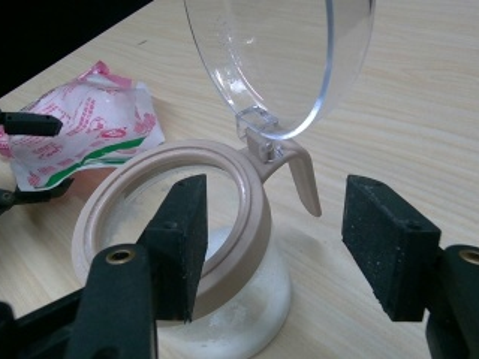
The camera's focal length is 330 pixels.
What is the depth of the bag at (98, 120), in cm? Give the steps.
Real size ~ 12.9 cm
Endpoints: (14, 171), (148, 91)
Size in the image = sqrt((148 - 14)**2 + (171 - 91)**2) = 156 px
Depth = focal length * real size / size in the image = 330 * 12.9 / 156 = 27.3 cm
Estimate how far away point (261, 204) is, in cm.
12.2
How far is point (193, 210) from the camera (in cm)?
8.0
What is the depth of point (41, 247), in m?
0.255
